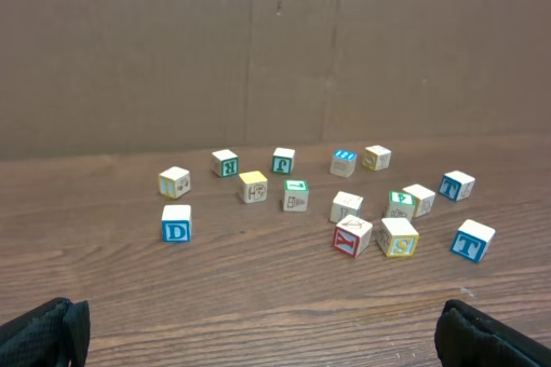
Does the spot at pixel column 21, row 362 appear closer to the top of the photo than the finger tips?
No.
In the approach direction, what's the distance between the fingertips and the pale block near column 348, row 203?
29.9 centimeters.
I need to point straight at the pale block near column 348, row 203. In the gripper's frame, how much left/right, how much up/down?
Right: 11.7 centimeters, then down: 12.0 centimeters.
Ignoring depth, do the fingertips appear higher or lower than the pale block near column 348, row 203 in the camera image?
Lower.
